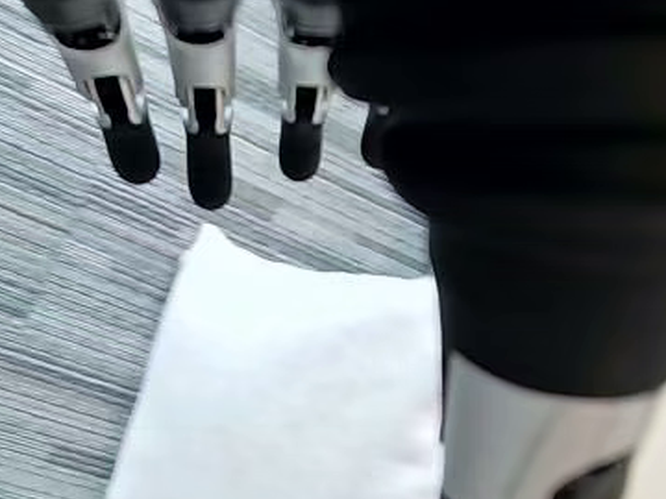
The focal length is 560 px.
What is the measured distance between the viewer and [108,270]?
58.2 cm

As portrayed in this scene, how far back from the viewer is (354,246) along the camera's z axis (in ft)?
2.355

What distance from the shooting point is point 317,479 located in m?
0.329

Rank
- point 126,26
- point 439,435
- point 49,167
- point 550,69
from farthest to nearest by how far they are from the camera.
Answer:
point 49,167, point 439,435, point 126,26, point 550,69

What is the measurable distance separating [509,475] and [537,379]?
0.60 inches

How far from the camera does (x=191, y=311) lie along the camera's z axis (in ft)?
1.713

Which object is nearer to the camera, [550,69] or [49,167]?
[550,69]

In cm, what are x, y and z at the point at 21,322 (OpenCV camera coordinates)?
(-31.8, 7.4, 53.5)

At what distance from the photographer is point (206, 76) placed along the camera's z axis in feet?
0.488

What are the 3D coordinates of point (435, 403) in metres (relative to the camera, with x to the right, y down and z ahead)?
(0.058, 0.087, 0.318)

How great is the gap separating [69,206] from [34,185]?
0.041 meters

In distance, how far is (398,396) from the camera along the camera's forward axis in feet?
1.074

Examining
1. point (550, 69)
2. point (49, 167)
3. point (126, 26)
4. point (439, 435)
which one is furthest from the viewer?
point (49, 167)

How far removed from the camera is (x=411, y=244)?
753 millimetres

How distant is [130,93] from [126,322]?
1.578 ft

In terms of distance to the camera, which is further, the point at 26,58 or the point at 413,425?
the point at 26,58

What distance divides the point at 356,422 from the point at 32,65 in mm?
525

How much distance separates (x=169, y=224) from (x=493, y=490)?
59.0 centimetres

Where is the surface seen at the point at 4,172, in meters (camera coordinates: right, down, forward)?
(-0.343, -0.081, 0.557)

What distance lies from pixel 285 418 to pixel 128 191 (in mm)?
361

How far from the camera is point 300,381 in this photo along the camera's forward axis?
37.1 cm

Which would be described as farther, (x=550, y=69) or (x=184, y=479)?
(x=184, y=479)

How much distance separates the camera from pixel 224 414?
402mm
